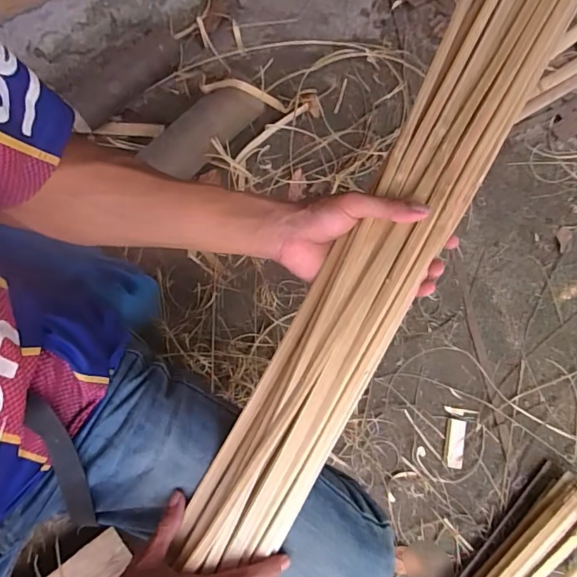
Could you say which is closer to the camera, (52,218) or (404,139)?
(52,218)

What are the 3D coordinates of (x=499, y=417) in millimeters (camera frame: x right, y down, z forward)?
(333, 204, 711)

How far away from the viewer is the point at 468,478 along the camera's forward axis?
0.689 meters

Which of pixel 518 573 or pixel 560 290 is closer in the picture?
pixel 518 573

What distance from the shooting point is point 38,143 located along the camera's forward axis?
313 mm

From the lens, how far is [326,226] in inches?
16.47

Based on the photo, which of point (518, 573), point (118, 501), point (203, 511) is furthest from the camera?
point (518, 573)

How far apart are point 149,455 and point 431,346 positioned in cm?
49.0

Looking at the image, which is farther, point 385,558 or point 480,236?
point 480,236

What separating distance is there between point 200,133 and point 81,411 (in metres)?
0.510

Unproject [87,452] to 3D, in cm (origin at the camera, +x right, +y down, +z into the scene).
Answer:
(-19.4, 15.9, 43.1)

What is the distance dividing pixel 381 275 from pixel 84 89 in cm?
66.2

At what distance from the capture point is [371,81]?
0.896m

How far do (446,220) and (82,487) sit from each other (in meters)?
0.420

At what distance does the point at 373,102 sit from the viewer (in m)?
0.879

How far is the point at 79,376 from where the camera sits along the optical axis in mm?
406

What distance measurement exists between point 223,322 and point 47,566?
403 millimetres

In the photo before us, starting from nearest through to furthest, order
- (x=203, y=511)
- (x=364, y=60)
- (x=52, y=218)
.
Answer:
(x=52, y=218) → (x=203, y=511) → (x=364, y=60)

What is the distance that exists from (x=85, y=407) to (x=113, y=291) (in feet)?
0.659

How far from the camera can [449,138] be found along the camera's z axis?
1.404 ft

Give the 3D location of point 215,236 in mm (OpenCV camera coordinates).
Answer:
(-65, -45, 412)

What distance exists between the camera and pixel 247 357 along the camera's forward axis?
0.727 m

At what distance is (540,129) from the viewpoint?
2.838ft
